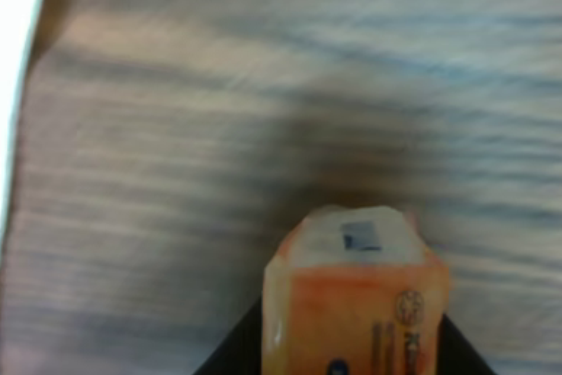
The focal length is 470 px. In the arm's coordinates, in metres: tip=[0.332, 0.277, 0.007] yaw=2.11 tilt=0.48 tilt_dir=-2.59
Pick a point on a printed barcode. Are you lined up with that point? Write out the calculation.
Printed barcode: at (360, 236)
Spot straight below the gripper: (350, 305)
Error right in the image ~ 0.002 m
Error up in the image ~ 0.017 m
Image right, in the arm's axes = (cos(yaw), sin(yaw)) = (cos(2.11), sin(2.11)) = (-0.513, 0.858)
Image up, in the arm's axes = (-sin(yaw), cos(yaw)) = (-0.858, -0.513)
Move = error right * image right + error up * image up = 0.002 * (-0.513, 0.858) + 0.017 * (-0.858, -0.513) = (-0.016, -0.007) m
Goal = tip + move = (0.332, 0.277) + (-0.016, -0.007) = (0.316, 0.270) m
Length of the move = sqrt((-0.016)**2 + (-0.007)**2) = 0.017 m
Lined up (within 0.02 m)? 0.017 < 0.02, so yes
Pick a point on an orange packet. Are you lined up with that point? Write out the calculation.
Orange packet: at (357, 278)
Spot straight below the gripper: (350, 305)
Error right in the image ~ 0.002 m
Error up in the image ~ 0.013 m
Image right, in the arm's axes = (cos(yaw), sin(yaw)) = (cos(2.11), sin(2.11)) = (-0.513, 0.858)
Image up, in the arm's axes = (-sin(yaw), cos(yaw)) = (-0.858, -0.513)
Move = error right * image right + error up * image up = 0.002 * (-0.513, 0.858) + 0.013 * (-0.858, -0.513) = (-0.012, -0.005) m
Goal = tip + move = (0.332, 0.277) + (-0.012, -0.005) = (0.320, 0.272) m
Length of the move = sqrt((-0.012)**2 + (-0.005)**2) = 0.013 m
Lined up (within 0.02 m)? 0.013 < 0.02, so yes
